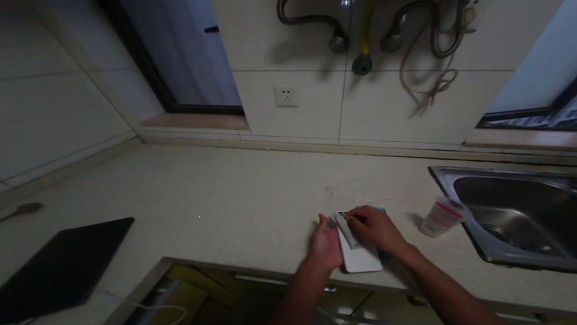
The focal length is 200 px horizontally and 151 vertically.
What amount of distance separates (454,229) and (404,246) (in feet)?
0.711

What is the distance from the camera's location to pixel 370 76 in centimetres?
58.9

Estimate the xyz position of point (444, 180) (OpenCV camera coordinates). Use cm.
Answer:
(52.5, 7.9, 60.4)

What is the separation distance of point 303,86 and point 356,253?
0.649 m

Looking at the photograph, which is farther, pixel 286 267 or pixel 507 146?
pixel 507 146

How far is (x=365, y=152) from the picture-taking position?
0.782 meters

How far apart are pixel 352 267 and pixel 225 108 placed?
899 mm

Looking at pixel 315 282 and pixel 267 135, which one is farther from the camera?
pixel 267 135

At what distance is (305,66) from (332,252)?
669 mm

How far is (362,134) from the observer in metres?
0.730

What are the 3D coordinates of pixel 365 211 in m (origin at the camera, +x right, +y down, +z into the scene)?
(0.158, 0.133, 0.385)

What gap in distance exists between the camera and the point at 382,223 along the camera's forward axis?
13.90 inches

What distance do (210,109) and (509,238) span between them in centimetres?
131.9

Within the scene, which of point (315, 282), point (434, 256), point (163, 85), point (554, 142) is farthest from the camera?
point (163, 85)

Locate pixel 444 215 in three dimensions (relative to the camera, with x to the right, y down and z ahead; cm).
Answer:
(31.7, 14.2, 36.1)

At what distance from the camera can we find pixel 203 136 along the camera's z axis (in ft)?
2.978

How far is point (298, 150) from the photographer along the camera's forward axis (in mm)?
854

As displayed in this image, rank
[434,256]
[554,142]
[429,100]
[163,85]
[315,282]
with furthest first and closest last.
[163,85] → [554,142] → [429,100] → [434,256] → [315,282]

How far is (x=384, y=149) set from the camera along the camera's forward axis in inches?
29.62

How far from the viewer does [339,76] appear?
61.7cm

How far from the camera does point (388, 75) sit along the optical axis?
57.3 cm

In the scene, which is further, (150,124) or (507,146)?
(150,124)

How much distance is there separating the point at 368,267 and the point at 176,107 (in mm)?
1093
